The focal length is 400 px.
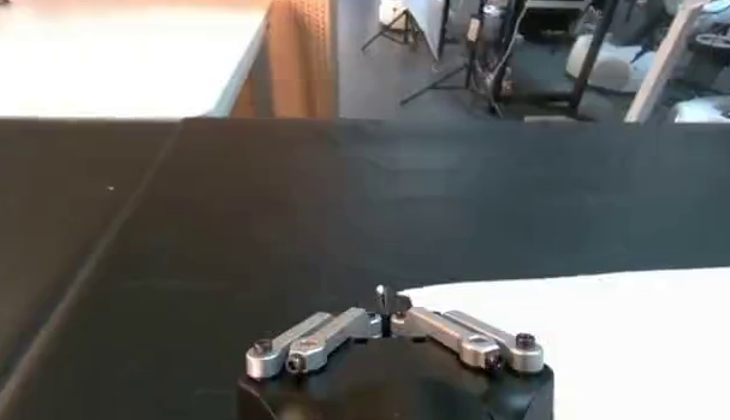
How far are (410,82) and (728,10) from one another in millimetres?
1560

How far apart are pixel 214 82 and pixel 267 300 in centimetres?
34.4

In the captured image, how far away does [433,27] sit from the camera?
308.6cm

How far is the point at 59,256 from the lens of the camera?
0.822 ft

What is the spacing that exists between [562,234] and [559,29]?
12.758 ft

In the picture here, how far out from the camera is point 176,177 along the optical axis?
31.9cm

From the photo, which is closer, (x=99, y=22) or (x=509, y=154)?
(x=509, y=154)

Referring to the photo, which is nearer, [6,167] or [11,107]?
[6,167]

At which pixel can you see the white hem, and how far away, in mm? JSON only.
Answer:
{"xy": [582, 297], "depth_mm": 238}

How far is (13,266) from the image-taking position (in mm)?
243

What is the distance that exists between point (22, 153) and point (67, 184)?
76 mm

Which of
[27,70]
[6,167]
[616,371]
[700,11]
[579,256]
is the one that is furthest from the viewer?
[700,11]

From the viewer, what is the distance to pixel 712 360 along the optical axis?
20.9 centimetres

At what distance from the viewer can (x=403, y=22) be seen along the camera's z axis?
11.206 ft

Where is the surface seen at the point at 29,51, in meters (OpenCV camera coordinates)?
(-0.476, -0.225, 0.555)

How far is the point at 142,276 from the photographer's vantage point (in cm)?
24.1

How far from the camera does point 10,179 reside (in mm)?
308

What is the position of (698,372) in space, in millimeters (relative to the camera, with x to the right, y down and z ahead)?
(170, 83, 203)
